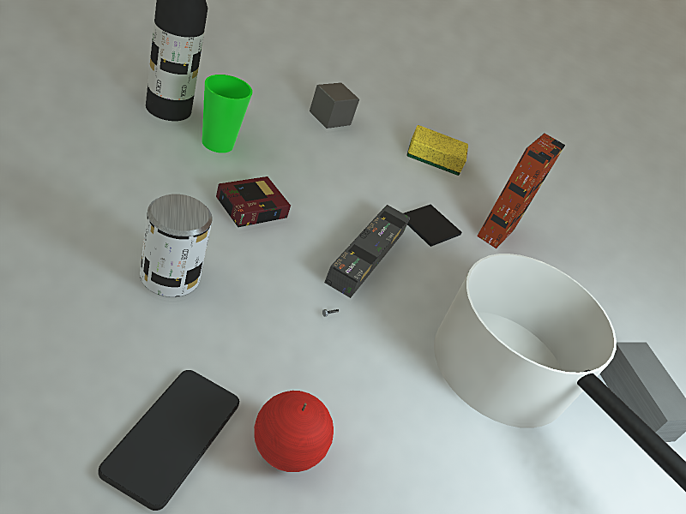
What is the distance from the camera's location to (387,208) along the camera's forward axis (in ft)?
3.347

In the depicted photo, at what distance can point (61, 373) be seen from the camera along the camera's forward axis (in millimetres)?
688

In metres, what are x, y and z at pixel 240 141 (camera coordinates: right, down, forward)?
(-0.172, -0.194, 1.100)

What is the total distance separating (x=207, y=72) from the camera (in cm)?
124.0

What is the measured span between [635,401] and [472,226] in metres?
0.385

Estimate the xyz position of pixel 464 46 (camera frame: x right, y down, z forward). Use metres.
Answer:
(0.321, -0.557, 1.731)

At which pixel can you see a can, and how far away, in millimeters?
(174, 245), 745 millimeters

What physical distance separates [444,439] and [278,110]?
0.699 metres

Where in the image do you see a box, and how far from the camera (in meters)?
[520,189], 1.016 meters

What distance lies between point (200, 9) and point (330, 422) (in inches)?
25.85

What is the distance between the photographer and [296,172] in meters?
1.081

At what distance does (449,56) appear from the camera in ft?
5.407

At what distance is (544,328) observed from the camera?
932mm

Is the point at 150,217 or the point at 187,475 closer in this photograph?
the point at 187,475

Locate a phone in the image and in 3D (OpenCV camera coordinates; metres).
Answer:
(169,440), at (-0.175, 0.185, 0.658)

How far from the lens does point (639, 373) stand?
873 millimetres

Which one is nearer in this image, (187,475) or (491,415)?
(187,475)

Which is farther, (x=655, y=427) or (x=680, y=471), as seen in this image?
(x=655, y=427)

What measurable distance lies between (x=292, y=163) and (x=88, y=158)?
12.65 inches

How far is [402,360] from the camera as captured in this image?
2.761 ft
